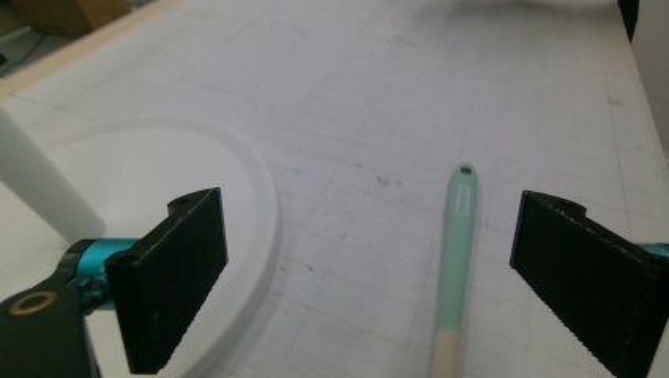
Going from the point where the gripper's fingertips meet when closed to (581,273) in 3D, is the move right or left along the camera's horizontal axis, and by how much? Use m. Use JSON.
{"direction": "right", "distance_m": 0.043}

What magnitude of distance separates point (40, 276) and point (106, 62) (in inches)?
10.14

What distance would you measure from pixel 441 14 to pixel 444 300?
34.5cm

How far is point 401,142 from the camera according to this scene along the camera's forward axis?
0.770 ft

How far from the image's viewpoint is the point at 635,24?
1.223 feet

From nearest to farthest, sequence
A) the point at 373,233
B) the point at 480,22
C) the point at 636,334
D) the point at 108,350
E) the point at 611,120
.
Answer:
the point at 636,334
the point at 108,350
the point at 373,233
the point at 611,120
the point at 480,22

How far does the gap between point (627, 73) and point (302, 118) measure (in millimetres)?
278

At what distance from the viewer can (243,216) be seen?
0.600 ft

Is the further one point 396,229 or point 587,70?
point 587,70

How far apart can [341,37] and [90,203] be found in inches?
10.88

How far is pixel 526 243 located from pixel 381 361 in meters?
0.08

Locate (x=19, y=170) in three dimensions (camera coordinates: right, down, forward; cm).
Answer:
(-13.0, -0.7, 14.1)

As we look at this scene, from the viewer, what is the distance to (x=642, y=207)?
191mm

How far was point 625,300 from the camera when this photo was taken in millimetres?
63

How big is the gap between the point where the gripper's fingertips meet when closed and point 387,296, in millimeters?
66

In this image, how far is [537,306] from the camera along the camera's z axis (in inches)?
6.06

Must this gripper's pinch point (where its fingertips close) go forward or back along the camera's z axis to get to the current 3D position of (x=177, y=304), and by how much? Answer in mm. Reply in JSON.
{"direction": "back", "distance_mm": 40}

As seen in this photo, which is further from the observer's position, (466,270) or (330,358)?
(466,270)

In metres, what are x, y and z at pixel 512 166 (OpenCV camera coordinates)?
(0.114, -0.014, 0.216)

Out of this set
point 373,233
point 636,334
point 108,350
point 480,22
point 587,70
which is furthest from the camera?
point 480,22

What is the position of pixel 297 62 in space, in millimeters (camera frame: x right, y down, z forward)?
(-34, -119, 320)

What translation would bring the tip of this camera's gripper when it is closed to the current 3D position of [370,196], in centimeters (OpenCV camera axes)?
(1.1, -0.2, 9.0)

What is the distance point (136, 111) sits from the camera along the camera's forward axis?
275 mm

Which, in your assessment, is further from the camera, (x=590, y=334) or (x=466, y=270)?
(x=466, y=270)

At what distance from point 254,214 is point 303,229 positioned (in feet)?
0.09

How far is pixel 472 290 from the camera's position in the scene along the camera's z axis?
16.0 centimetres

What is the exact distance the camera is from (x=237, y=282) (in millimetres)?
156
